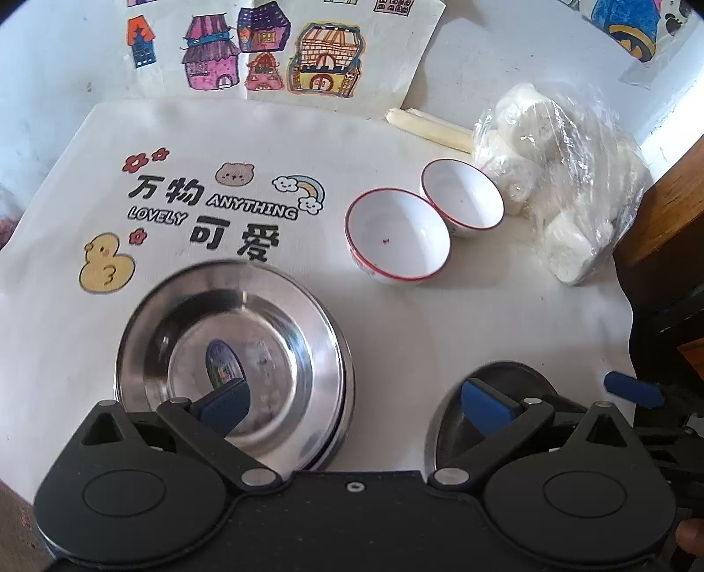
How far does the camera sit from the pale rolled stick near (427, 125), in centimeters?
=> 33.9 centimeters
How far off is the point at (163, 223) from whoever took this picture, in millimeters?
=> 258 millimeters
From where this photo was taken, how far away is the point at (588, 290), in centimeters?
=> 32.0 centimeters
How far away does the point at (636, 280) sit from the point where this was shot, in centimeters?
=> 36.1 centimeters
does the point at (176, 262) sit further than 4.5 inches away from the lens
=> yes
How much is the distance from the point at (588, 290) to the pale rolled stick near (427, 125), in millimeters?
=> 272 millimeters
